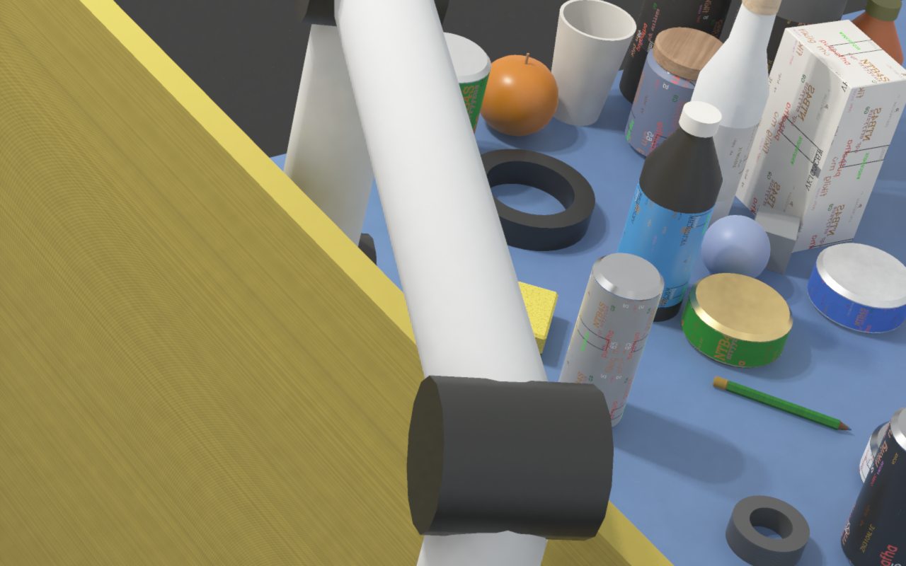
In camera coordinates, the spot at x=24, y=288 has a depth of 1.5 m.
Seen from the camera, the spot at x=725, y=30 lies at a depth of 3.5 m.
From the camera, the ball at x=735, y=247 is more distant than the spot at x=267, y=509 by 0.4 m.
In this photo, of the spot at x=420, y=375 and the cube at x=778, y=235, the more distant one is the cube at x=778, y=235.
